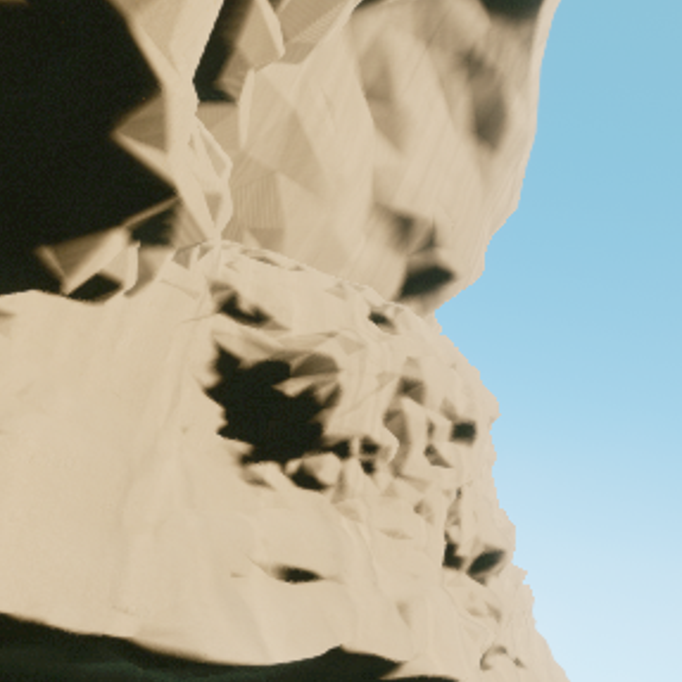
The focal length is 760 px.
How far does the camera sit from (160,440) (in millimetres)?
10651

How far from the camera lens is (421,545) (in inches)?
497

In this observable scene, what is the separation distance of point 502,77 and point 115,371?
2106cm

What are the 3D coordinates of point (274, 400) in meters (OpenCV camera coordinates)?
(-1.11, 1.08, 13.24)

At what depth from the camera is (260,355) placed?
13860mm

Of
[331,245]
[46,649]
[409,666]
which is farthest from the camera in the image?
[331,245]

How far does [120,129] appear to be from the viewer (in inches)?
426

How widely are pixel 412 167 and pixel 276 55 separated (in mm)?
8673

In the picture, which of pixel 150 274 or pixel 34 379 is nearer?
pixel 34 379

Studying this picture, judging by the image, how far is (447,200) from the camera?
88.2 feet

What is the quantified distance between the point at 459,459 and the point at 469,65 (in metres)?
16.6

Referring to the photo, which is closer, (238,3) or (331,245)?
(238,3)

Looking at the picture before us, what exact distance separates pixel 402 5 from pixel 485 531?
16120 mm

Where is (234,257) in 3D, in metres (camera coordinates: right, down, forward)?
(-2.25, -1.73, 16.93)

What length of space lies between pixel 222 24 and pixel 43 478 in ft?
36.4

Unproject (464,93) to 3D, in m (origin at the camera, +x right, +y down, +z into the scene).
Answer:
(4.39, -8.45, 26.93)

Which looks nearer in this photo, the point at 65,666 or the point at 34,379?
the point at 65,666

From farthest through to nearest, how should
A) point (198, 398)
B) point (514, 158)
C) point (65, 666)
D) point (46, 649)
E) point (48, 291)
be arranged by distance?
point (514, 158) > point (198, 398) > point (48, 291) > point (65, 666) > point (46, 649)

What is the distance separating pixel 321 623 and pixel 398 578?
2900mm

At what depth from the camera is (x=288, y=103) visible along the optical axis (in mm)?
19321

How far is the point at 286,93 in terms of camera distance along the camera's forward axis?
1904 cm

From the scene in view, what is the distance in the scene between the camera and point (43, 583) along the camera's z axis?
20.0ft

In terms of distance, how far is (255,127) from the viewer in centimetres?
1883
